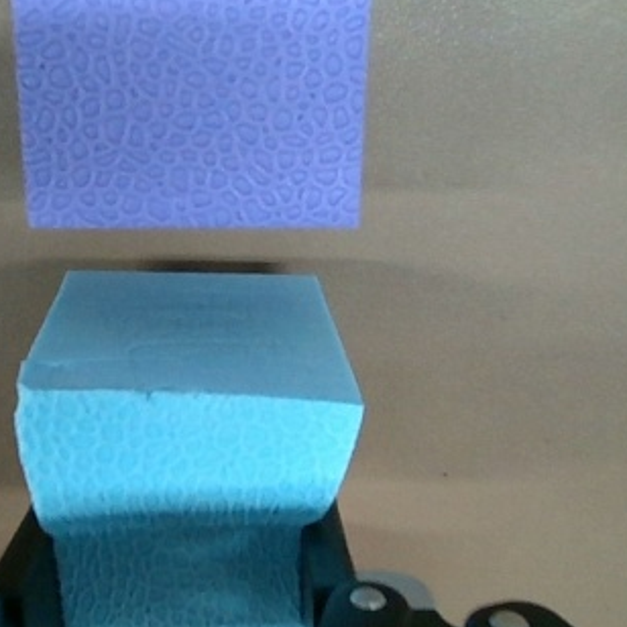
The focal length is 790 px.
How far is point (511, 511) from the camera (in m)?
0.231
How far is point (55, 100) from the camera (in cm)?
13.3
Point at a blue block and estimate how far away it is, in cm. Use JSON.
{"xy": [182, 479], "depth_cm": 14.4}
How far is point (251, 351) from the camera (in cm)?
15.6
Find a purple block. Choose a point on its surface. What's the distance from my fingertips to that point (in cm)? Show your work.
Where the fingertips would meet: pixel (185, 542), depth ≈ 16.4 cm
Purple block: pixel (186, 51), depth ≈ 13.1 cm
Ahead = object depth − fingertip depth = 13.1 − 16.4 = -3.3 cm
Right of the fingertips ≈ 0.2 cm
Down from the fingertips ≈ -9.4 cm
Straight-line distance = √(ahead² + right² + down²) = √((-3.3)² + 0.2² + (-9.4)²) = 10.0 cm
